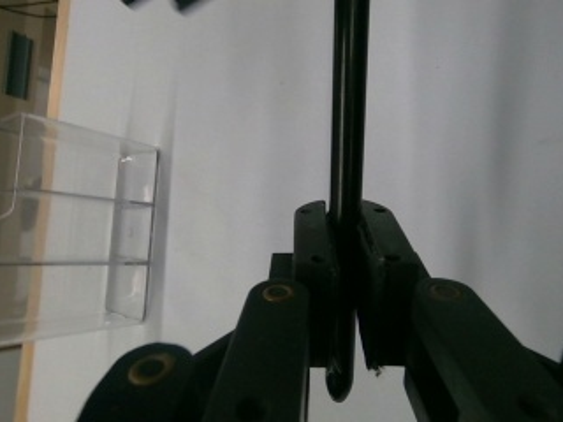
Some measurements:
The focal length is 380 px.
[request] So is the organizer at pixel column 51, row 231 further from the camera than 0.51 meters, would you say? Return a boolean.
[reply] false
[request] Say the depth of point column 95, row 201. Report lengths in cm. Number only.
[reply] 24.5
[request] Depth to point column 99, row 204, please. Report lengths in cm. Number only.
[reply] 24.7
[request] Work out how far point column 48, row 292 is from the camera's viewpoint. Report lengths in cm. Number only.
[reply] 22.4
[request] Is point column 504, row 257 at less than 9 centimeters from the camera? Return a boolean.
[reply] false
